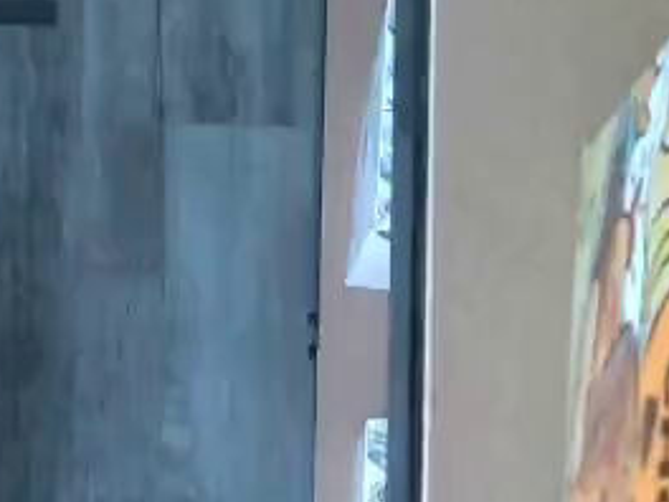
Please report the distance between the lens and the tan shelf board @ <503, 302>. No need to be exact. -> Approx. 259mm
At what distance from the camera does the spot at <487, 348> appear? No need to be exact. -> Approx. 258mm
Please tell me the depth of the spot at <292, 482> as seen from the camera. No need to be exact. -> Approx. 965mm
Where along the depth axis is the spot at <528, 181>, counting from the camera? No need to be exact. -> Approx. 263mm
